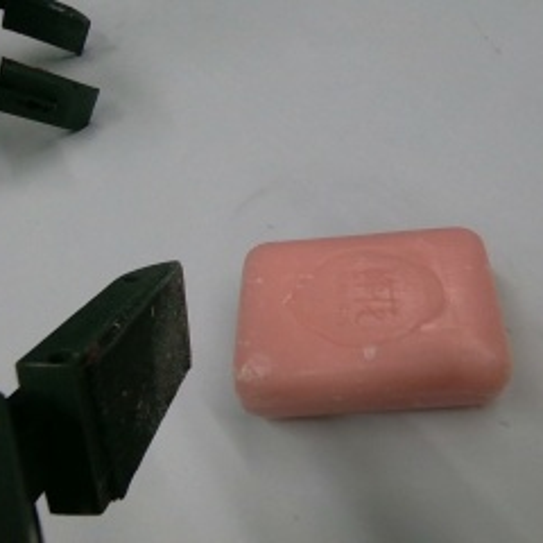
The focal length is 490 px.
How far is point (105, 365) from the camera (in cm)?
6.7
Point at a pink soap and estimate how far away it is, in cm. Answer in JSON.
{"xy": [372, 329], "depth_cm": 13.7}
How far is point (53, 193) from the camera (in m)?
0.22
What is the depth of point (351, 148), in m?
0.22
